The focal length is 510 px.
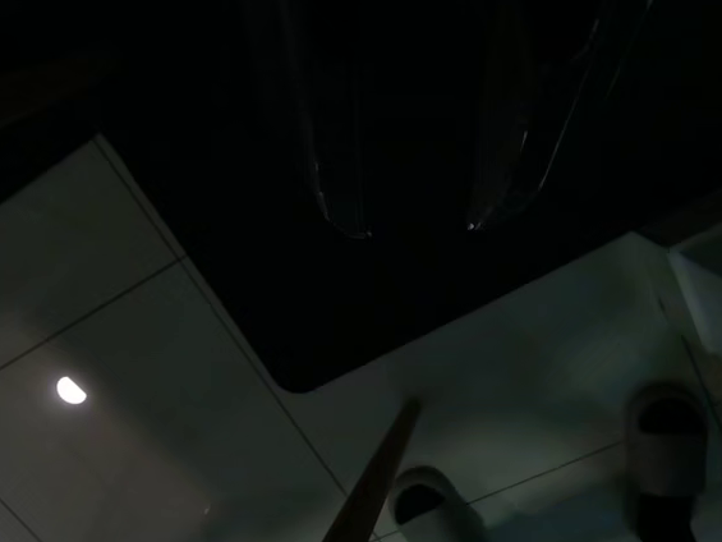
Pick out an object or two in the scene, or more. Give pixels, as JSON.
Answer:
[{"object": "black mat", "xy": [286, 298]}]

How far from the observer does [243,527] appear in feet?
2.772

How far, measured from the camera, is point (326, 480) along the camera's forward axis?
2.582 feet

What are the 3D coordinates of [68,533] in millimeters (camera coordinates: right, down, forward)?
(-512, 460, 889)

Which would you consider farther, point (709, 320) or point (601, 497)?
point (601, 497)

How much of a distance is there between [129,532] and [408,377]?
58.4 cm

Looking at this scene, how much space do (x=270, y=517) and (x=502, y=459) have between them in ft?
1.289

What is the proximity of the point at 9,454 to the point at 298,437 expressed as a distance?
50.5 cm

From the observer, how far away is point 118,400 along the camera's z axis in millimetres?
808

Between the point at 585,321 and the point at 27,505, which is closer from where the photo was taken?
the point at 585,321

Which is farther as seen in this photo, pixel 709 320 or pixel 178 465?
pixel 178 465

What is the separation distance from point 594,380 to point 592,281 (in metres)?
0.142

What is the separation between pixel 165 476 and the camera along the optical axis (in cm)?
84.0

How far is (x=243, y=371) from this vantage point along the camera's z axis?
2.437 feet

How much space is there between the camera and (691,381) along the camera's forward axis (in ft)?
2.160

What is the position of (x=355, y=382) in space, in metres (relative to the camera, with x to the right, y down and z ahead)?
(-0.007, 0.157, 0.714)

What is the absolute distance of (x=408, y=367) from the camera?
2.278 ft

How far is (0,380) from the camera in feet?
2.698
